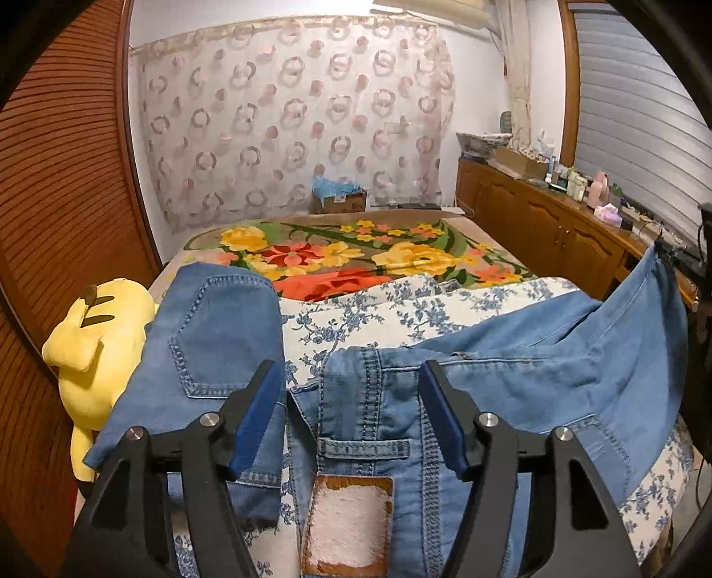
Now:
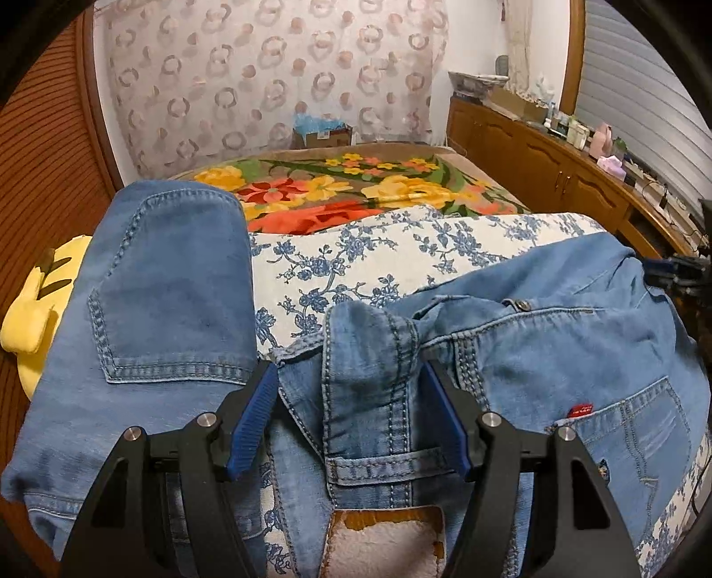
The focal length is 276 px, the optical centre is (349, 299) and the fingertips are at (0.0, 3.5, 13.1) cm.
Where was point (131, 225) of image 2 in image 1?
[197, 296]
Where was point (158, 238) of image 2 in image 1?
[218, 307]
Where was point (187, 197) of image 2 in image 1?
[238, 281]
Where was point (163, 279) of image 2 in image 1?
[224, 336]
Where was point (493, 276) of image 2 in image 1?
[445, 342]
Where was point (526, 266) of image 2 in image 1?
[477, 333]
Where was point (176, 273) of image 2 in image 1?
[232, 333]
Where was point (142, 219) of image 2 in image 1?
[205, 293]
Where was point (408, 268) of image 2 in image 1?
[389, 337]
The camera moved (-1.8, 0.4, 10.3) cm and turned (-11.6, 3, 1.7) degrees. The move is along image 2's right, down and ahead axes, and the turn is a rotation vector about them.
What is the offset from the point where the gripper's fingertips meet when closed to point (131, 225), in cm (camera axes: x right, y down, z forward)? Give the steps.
Match in image 1: (197, 296)
Lens distortion: too large to triangulate
Depth ≈ 15.8 cm
Right of the camera ≈ -16.9 cm
Down from the camera ≈ -5.7 cm
Offset = (right, down, depth) - fingertips = (-16.9, -5.7, 15.8) - (0.0, 3.5, 13.1) = (-16.9, -9.2, 2.7) cm
Would the fingertips close on that exact spot? no
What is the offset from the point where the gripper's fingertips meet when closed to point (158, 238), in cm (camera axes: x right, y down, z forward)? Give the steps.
Match in image 1: (218, 307)
Lens distortion: too large to triangulate
Depth ≈ 15.7 cm
Right of the camera ≈ -13.4 cm
Down from the camera ≈ -4.3 cm
Offset = (right, down, depth) - fingertips = (-13.4, -4.3, 15.7) - (0.0, 3.5, 13.1) = (-13.4, -7.8, 2.6) cm
Would the fingertips close on that exact spot? no
